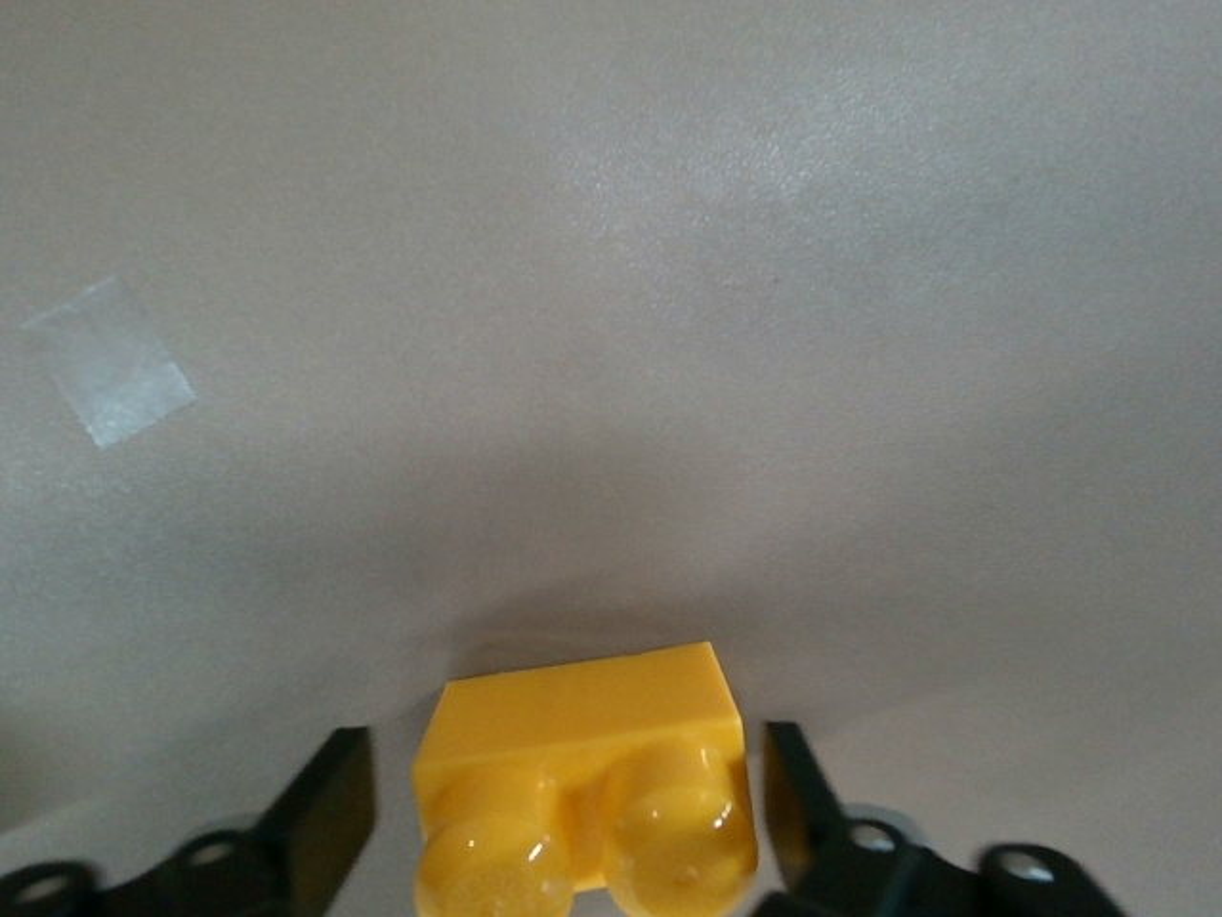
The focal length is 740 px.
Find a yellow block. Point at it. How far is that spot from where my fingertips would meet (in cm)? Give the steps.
Where the fingertips would meet: at (570, 746), depth ≈ 16.4 cm
Yellow block: at (583, 774), depth ≈ 13.8 cm
Ahead = object depth - fingertip depth = 13.8 - 16.4 = -2.6 cm
Right of the fingertips ≈ 0.4 cm
Down from the fingertips ≈ -0.5 cm
Total distance = sqrt(ahead^2 + right^2 + down^2) = sqrt((-2.6)^2 + 0.4^2 + (-0.5)^2) = 2.7 cm
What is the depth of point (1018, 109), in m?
0.161
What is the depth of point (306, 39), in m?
0.149
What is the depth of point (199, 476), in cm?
16.0
